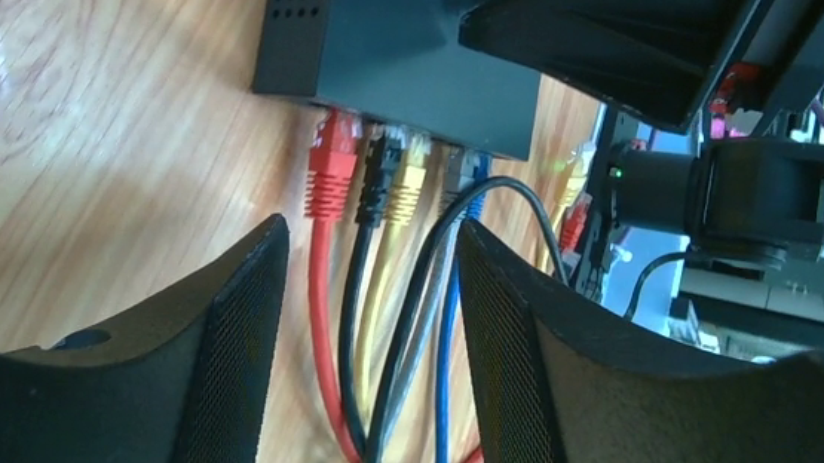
(1) What lateral correction lines the TCP up with the red plug near (333, 149)?
Solution: 1.2cm to the left.
(2) Tell me the along-axis distance from the gripper's tips to the red plug near (333, 149).
Solution: 3.5cm.
